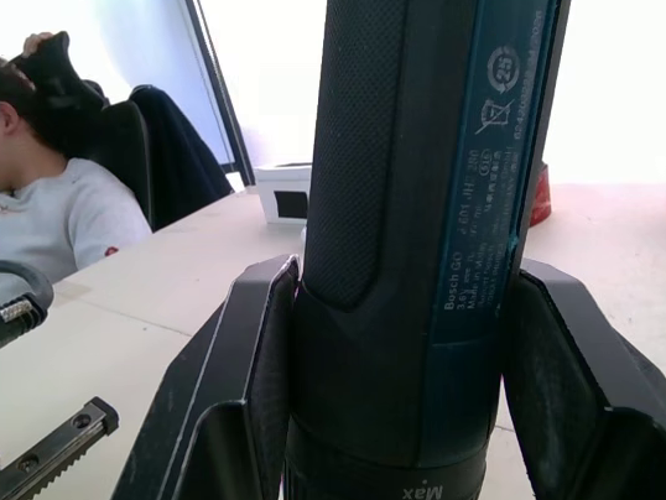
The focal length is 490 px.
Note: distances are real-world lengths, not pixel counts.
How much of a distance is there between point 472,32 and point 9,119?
3.477 ft

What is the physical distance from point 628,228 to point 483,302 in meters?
0.434

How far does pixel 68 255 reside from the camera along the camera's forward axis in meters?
0.918

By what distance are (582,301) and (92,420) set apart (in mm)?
151

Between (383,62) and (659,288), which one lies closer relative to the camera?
(383,62)

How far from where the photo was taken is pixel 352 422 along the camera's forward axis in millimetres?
76

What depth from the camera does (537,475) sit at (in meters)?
0.071

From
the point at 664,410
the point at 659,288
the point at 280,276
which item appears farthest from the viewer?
the point at 659,288

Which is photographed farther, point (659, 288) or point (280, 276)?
point (659, 288)

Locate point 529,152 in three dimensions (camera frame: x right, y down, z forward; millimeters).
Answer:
(27, -14, 67)

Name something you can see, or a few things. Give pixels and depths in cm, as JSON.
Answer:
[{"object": "person", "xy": [16, 191], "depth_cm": 94.6}]

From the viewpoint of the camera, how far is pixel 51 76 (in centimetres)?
92.3

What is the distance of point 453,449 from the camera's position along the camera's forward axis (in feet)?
0.256

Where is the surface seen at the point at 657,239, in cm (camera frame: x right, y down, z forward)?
(27.3, -0.9, 40.1)

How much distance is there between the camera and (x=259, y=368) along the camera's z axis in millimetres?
63

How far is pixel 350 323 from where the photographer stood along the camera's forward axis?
0.072 metres

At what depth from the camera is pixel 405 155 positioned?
2.54 inches

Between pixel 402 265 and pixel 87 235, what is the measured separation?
0.935 meters
